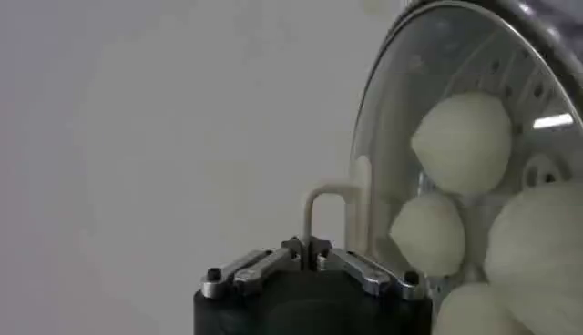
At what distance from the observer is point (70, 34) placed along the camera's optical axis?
0.48 m

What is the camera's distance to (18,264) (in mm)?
509

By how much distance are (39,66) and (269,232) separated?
0.46 m

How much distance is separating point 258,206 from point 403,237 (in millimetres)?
296

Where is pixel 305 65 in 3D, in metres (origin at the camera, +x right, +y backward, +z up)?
(0.027, -0.506, 0.174)

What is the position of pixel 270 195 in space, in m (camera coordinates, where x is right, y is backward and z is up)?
(-0.034, -0.522, -0.047)

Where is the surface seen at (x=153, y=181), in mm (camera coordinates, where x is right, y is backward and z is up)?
(-234, -516, -23)

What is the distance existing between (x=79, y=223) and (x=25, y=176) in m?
0.12

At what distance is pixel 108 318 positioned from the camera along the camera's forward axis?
1.717 ft

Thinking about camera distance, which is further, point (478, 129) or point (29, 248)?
point (29, 248)

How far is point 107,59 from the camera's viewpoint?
1.596ft

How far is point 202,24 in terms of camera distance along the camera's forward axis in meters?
0.49

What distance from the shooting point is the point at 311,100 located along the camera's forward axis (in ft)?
1.68

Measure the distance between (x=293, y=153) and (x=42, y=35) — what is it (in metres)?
0.45

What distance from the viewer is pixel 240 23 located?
495mm

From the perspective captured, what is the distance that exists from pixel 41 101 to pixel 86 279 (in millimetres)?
307

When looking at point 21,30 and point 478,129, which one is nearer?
point 478,129

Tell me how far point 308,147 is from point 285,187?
0.08 m

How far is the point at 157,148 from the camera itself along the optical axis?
512mm

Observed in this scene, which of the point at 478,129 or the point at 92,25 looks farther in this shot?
the point at 92,25

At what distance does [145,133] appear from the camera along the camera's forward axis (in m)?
0.51
